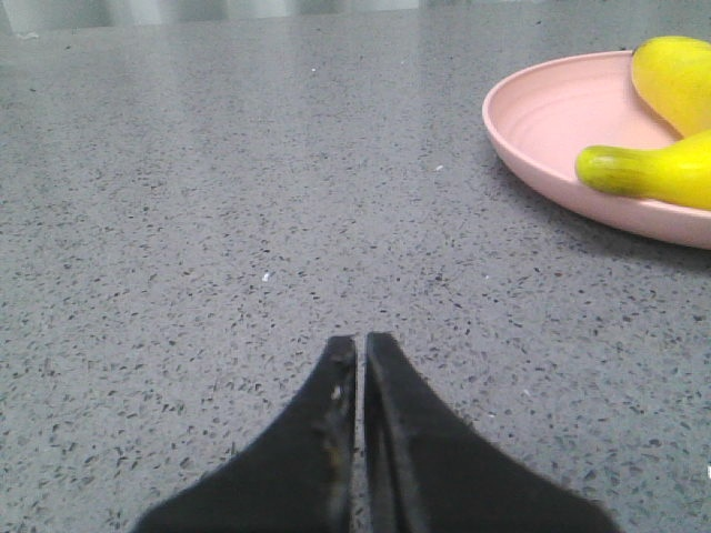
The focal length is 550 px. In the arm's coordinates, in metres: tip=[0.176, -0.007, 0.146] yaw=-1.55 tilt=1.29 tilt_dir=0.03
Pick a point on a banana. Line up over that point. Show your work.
Banana: pixel (670, 67)
Spot straight below the gripper: (353, 502)
Error right in the picture ≈ 0.163 m
Error up in the picture ≈ 0.212 m
Picture right, in the arm's axes = (cos(yaw), sin(yaw)) = (cos(-1.55), sin(-1.55)) = (0.021, -1.000)
Picture up, in the arm's axes = (-sin(yaw), cos(yaw)) = (1.000, 0.021)
Move = error right × picture right + error up × picture up = 0.163 × (0.021, -1.000) + 0.212 × (1.000, 0.021) = (0.215, -0.159) m
Target = tip + move = (0.176, -0.007) + (0.215, -0.159) = (0.391, -0.166) m
Length of the move = √(0.215² + (-0.159)²) = 0.267 m
Lined up before the move (within 0.02 m)? 0.267 ≥ 0.02, so no
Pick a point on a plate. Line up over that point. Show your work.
Plate: pixel (557, 108)
Spot straight below the gripper: (353, 502)
Error right in the picture ≈ 0.122 m
Error up in the picture ≈ 0.242 m
Picture right, in the arm's axes = (cos(yaw), sin(yaw)) = (cos(-1.55), sin(-1.55)) = (0.021, -1.000)
Picture up, in the arm's axes = (-sin(yaw), cos(yaw)) = (1.000, 0.021)
Move = error right × picture right + error up × picture up = 0.122 × (0.021, -1.000) + 0.242 × (1.000, 0.021) = (0.245, -0.117) m
Target = tip + move = (0.176, -0.007) + (0.245, -0.117) = (0.421, -0.124) m
Length of the move = √(0.245² + (-0.117)²) = 0.272 m
Lined up before the move (within 0.02 m)? 0.272 ≥ 0.02, so no
